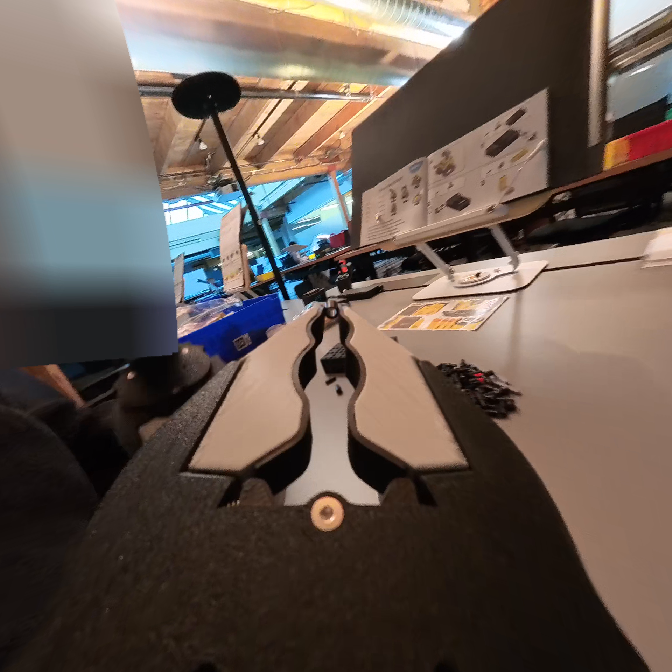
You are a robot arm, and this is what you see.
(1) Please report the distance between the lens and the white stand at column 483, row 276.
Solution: The white stand at column 483, row 276 sits about 0.567 m away.
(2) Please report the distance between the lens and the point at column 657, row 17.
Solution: The point at column 657, row 17 sits about 3.732 m away.
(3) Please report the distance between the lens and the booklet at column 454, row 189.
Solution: The booklet at column 454, row 189 sits about 0.479 m away.
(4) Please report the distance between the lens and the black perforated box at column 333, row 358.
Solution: The black perforated box at column 333, row 358 sits about 0.409 m away.
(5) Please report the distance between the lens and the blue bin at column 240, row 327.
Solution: The blue bin at column 240, row 327 sits about 0.675 m away.
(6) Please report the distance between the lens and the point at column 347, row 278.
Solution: The point at column 347, row 278 sits about 0.987 m away.
